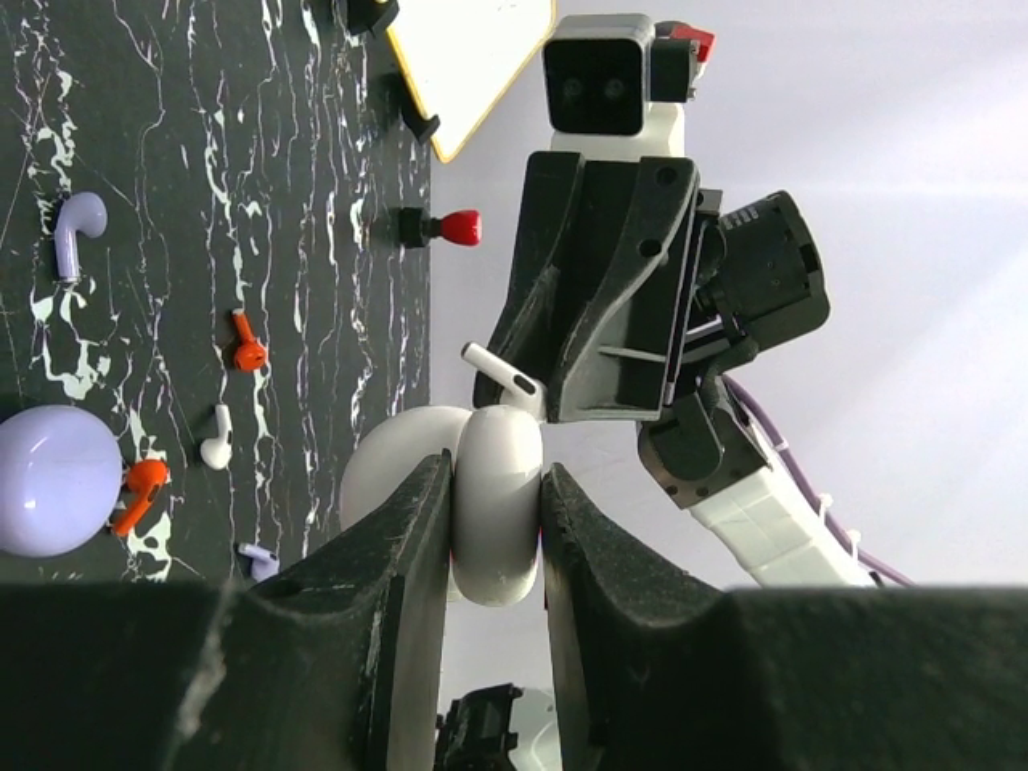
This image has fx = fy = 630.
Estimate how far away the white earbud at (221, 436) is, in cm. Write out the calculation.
Actual size ≈ 2.7 cm
Edges: (210, 466), (230, 415)
Apparent size = √((230 - 210)² + (466 - 415)²) = 55 px
Depth = focal length × actual size / apparent size = 630 × 2.7 / 55 = 30.9 cm
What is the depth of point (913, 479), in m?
0.728
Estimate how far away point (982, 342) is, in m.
0.701
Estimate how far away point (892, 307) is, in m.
0.712
